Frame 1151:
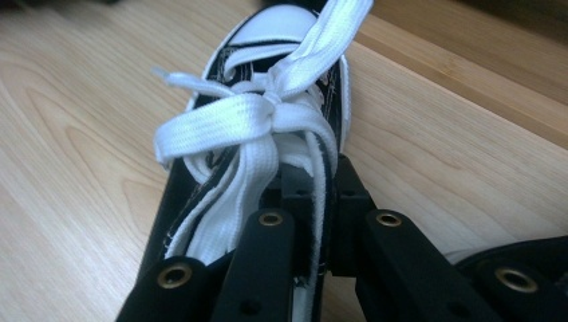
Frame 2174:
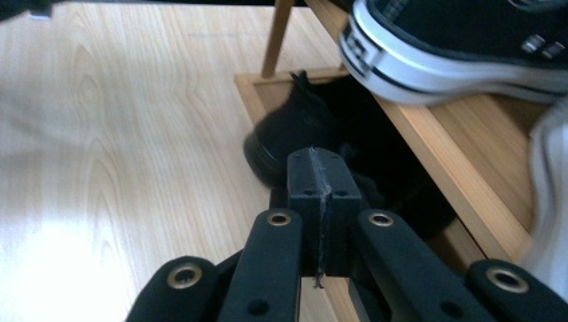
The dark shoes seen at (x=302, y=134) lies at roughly 0.268 metres from the camera.
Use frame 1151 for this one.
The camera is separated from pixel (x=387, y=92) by 0.194 metres.
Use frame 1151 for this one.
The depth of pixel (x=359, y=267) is 0.077 metres.
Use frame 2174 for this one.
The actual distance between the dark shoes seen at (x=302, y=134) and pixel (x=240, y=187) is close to 0.099 metres.
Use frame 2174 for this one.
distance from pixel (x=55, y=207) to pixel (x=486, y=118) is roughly 0.351 metres
